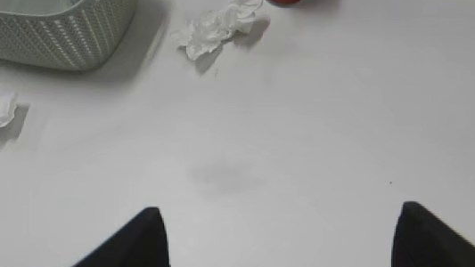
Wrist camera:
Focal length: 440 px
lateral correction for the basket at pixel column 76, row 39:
left
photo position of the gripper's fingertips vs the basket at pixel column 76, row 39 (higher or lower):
lower
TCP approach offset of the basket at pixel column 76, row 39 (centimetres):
29.1
